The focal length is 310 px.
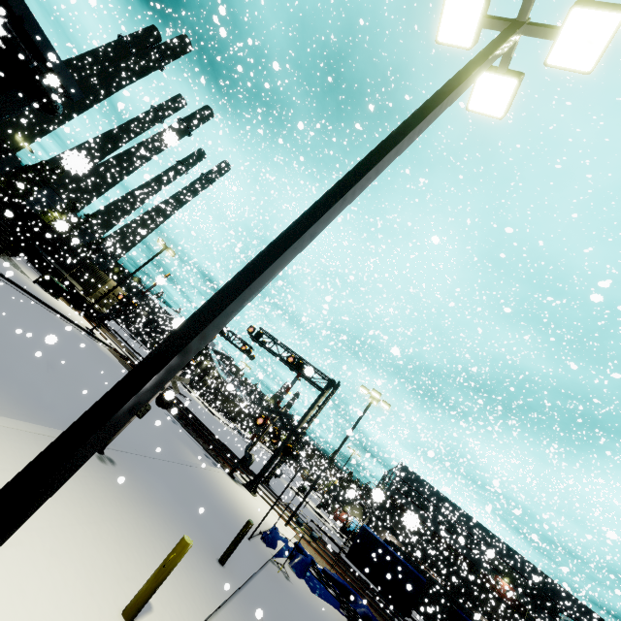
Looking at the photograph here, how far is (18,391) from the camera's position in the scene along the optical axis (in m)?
8.37

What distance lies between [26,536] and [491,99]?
10019 millimetres

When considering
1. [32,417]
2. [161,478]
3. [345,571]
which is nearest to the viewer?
[32,417]

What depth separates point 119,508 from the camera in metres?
6.73

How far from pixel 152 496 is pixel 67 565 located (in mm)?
4303

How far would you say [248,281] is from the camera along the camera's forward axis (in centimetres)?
247

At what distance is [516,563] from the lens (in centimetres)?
4844

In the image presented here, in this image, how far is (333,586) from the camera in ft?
47.3

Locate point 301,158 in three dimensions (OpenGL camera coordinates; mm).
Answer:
(-319, 5254, -10742)

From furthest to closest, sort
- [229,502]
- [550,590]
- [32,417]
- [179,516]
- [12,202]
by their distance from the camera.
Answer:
[550,590], [12,202], [229,502], [179,516], [32,417]

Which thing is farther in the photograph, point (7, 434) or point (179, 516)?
point (179, 516)

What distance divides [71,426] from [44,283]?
1180 inches

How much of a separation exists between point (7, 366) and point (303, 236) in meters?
11.2

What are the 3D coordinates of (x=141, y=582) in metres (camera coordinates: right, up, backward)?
(-2.91, -4.68, -5.34)

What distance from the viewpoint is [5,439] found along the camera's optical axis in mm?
5793

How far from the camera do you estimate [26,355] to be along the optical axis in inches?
432

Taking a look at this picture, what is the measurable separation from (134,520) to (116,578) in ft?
6.38

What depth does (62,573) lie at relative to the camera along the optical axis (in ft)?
14.1

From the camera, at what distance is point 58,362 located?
13070mm

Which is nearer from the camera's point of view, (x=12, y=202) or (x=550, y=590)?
(x=12, y=202)

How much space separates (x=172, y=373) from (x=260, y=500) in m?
20.9

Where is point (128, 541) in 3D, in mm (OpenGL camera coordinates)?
(-3520, -4478, -6008)

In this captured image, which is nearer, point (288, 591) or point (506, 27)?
point (506, 27)
